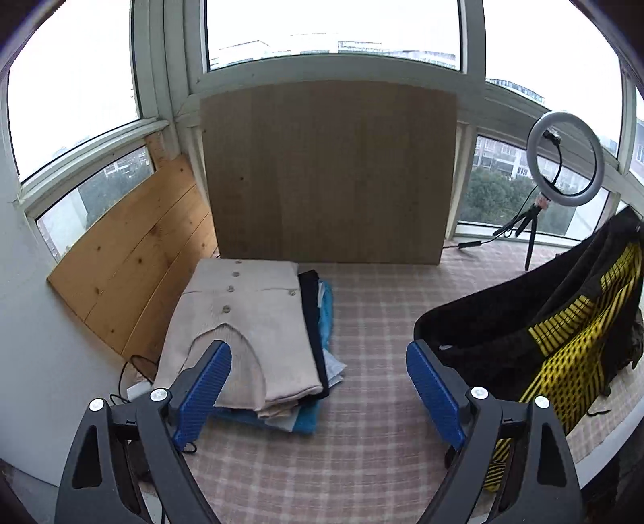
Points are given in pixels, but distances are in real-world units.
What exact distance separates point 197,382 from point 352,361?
1.101 feet

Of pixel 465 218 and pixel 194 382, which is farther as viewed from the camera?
pixel 465 218

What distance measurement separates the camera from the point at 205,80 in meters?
0.356

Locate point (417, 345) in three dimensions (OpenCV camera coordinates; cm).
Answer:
(4.5, 3.3, 10.1)

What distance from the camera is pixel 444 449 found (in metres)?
0.249

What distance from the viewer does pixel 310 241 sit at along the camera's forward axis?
1.755ft

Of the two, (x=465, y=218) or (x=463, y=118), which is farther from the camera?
(x=465, y=218)

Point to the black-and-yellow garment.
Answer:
(563, 322)

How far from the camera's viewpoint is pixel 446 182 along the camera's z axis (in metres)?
0.433

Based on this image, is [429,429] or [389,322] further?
[389,322]

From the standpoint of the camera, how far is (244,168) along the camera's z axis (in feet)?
1.437

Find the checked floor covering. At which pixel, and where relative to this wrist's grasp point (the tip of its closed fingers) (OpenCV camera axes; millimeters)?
(362, 463), offset (60, 221, 124)

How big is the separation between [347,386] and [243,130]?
47.4 centimetres

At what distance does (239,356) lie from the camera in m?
0.285

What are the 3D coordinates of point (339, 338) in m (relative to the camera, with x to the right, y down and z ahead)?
(0.036, 0.115, 0.419)

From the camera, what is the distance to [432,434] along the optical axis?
0.891 ft

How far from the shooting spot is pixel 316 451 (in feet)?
0.899

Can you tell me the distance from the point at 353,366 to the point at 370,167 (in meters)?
0.353

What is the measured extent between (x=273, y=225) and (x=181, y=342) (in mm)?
312
